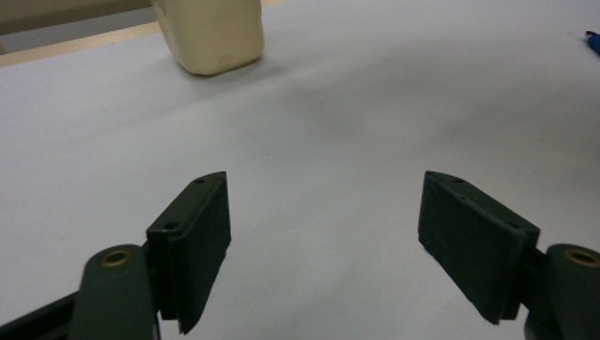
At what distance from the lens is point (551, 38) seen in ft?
1.137

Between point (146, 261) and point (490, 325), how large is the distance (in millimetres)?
147

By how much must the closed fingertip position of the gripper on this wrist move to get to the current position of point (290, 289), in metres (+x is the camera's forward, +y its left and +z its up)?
(0.040, 0.014, -0.052)

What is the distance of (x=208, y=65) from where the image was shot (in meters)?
0.280

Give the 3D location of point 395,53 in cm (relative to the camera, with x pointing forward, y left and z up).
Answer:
(32.6, -10.2, 12.5)

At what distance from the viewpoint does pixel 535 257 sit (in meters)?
0.068

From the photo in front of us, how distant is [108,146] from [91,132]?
0.088ft

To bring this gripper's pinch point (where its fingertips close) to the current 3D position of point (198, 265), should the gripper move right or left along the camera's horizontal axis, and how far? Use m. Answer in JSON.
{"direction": "left", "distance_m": 0.034}

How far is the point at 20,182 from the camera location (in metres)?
0.206

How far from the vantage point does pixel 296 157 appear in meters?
0.218

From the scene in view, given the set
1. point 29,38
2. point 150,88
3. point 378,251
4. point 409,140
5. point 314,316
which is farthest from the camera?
point 29,38

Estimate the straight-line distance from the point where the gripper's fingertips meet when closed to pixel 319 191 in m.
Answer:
0.083

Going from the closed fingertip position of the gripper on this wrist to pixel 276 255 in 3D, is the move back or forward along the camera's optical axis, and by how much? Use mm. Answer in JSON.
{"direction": "forward", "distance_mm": 52}

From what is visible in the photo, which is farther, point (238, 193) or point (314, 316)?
point (238, 193)

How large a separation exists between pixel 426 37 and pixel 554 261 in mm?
350

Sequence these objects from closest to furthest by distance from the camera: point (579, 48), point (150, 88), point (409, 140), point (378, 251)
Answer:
point (378, 251) < point (409, 140) < point (150, 88) < point (579, 48)

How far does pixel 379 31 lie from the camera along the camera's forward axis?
14.33 inches

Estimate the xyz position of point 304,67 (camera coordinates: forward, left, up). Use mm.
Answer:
(306, -5, 103)

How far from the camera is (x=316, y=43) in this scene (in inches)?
13.55

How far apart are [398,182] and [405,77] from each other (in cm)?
13.7

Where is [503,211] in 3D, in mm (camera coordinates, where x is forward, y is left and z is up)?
(75, -50, -10)

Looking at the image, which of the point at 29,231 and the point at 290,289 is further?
the point at 29,231

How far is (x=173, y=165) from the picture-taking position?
0.215 metres

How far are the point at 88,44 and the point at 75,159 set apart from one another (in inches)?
8.69

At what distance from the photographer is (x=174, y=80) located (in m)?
0.294

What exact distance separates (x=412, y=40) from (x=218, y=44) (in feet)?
0.711

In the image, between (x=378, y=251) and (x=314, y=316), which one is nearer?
(x=314, y=316)
